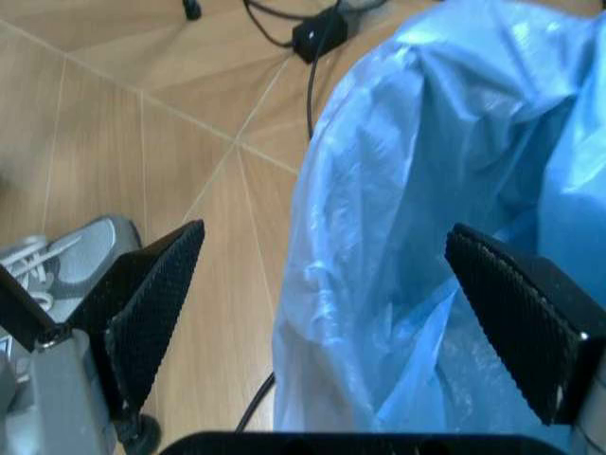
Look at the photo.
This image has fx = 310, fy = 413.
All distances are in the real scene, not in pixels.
dist the spot at column 269, row 309 to the spot at column 51, row 35 - 23.1 inches.
the spot at column 29, row 119 depth from viewpoint - 18.6 inches.
depth reading for the spot at column 113, row 204 - 16.0 inches.
nearest pick (the spot at column 269, row 309, the spot at column 520, row 103) - The spot at column 520, row 103.
the spot at column 110, row 114 → the spot at column 456, row 50 length - 19.6 inches.
lens-to-spot at column 110, row 114 distance - 18.7 inches.
the spot at column 51, row 35 depth estimate - 22.1 inches.
the spot at column 456, row 50 camera depth - 6.4 inches.
